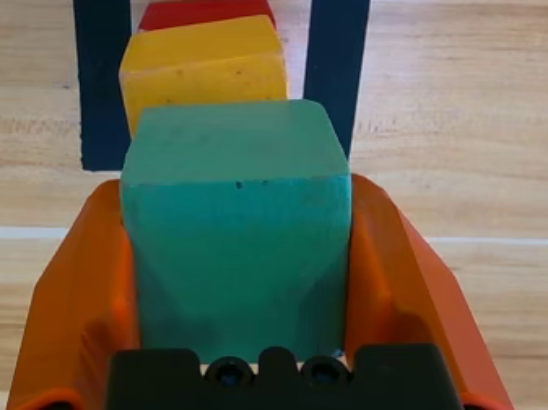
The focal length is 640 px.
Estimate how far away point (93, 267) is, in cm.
11.0
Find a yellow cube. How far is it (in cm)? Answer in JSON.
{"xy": [230, 61], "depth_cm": 14.8}
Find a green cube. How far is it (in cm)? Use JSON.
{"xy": [236, 191], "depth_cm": 11.6}
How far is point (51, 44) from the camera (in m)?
0.228
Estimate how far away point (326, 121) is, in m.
0.134
